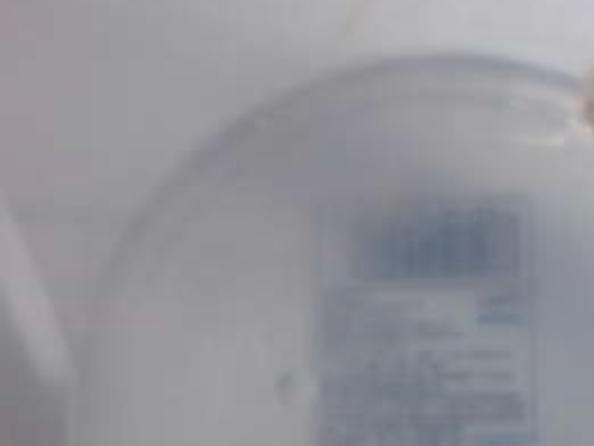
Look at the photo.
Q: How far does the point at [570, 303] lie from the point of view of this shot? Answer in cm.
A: 18.8
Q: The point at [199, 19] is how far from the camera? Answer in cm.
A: 22.3
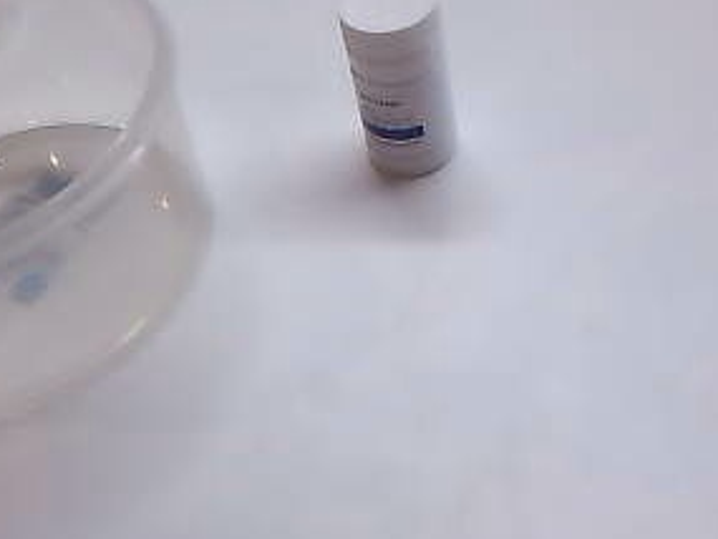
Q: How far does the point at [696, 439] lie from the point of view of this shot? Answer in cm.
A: 32.1
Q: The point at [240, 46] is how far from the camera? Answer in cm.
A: 47.1
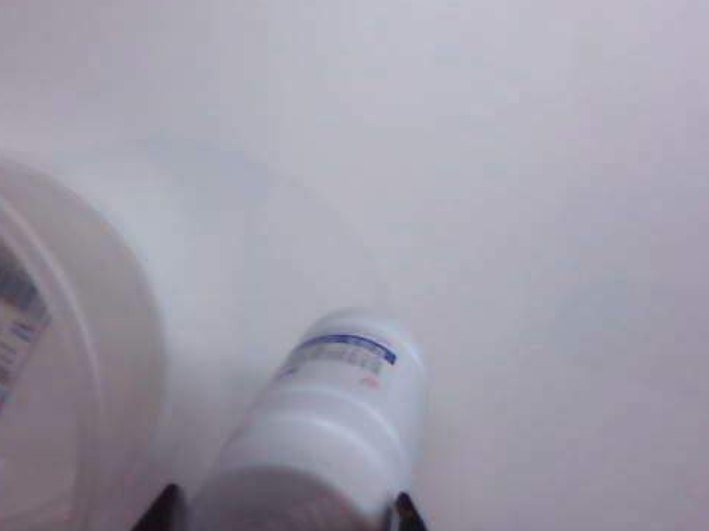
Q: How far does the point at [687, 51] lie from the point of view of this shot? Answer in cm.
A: 23.8
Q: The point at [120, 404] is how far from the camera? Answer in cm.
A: 25.3
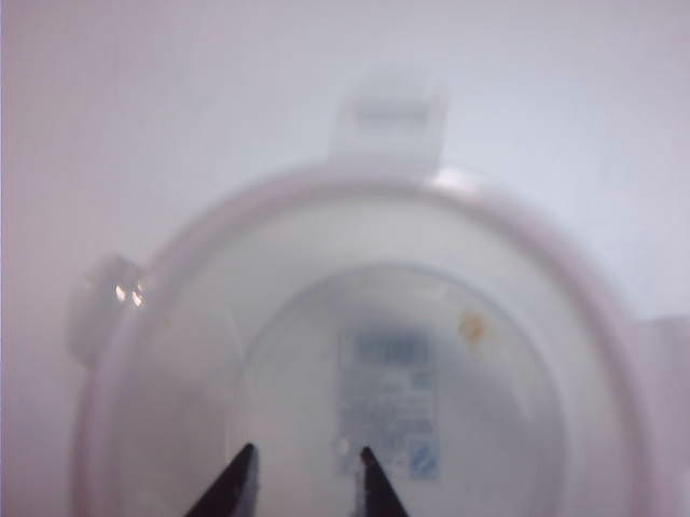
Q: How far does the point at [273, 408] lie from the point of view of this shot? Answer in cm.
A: 21.9
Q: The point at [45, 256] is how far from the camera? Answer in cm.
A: 26.8
